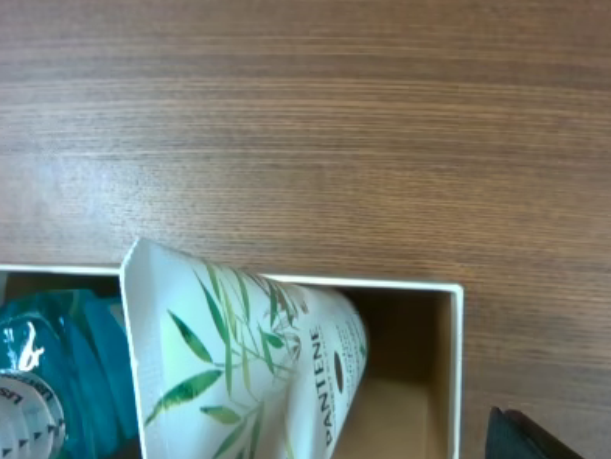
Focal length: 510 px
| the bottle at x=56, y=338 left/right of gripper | left |
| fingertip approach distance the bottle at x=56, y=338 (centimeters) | 5.7 |
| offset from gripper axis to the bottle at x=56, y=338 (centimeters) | 9.3 left / 2.0 down |
